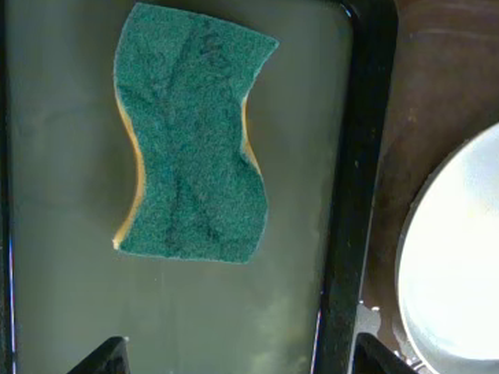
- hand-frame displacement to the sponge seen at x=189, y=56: Left by 2 cm, up by 4 cm and forward by 14 cm.
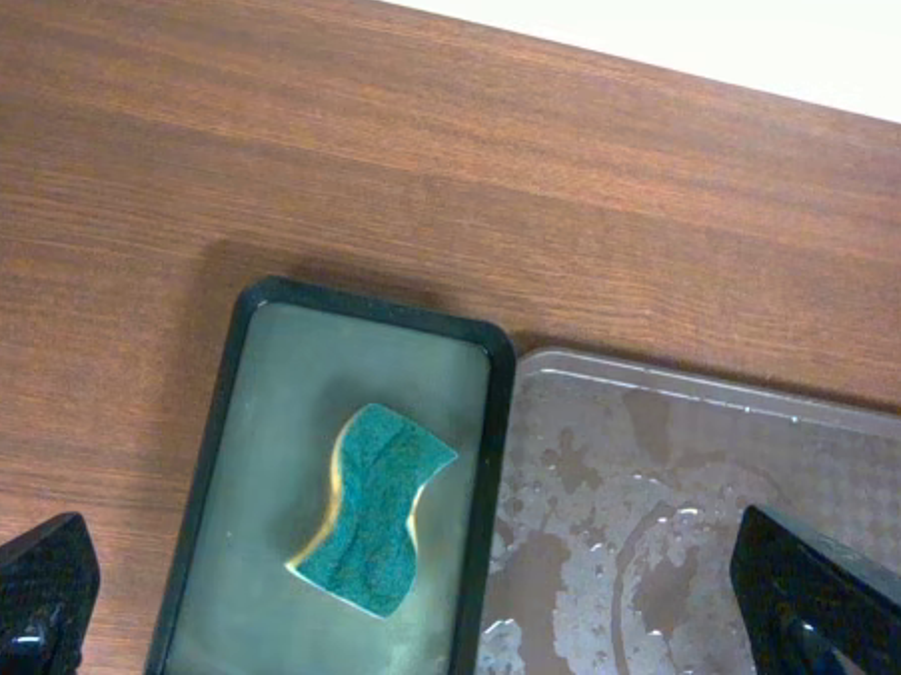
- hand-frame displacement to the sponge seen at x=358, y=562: Left by 4 cm, down by 23 cm and forward by 21 cm.
